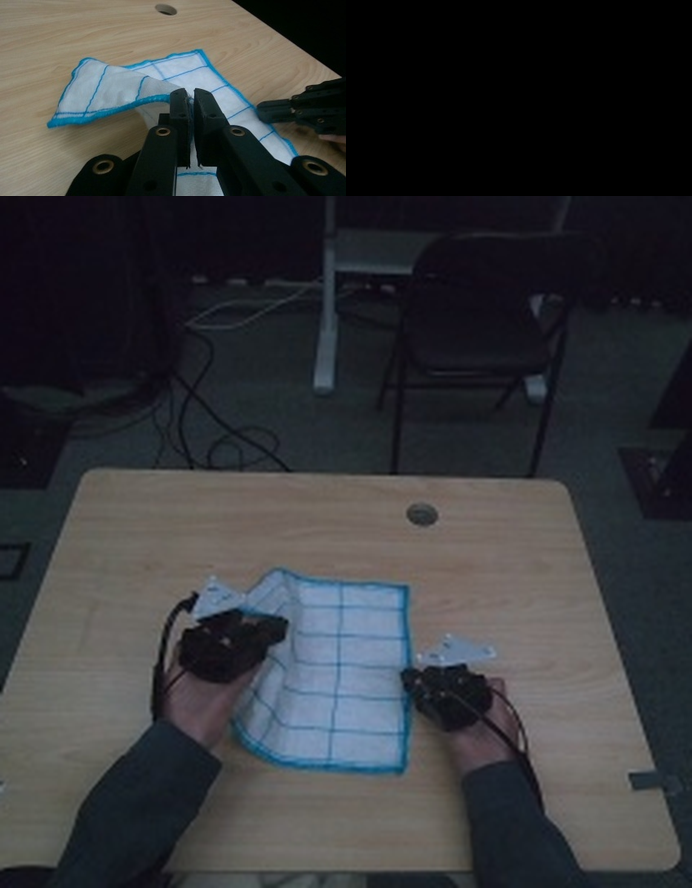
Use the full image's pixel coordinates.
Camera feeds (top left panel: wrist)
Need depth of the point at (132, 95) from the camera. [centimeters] 18.0 cm
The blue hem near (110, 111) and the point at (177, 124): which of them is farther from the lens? the blue hem near (110, 111)
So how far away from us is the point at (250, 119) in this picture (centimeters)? 24.6 cm
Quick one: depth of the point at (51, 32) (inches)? 10.4 in
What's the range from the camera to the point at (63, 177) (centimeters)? 15.4 cm
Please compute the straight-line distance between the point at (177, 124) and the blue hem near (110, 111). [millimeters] 117 mm
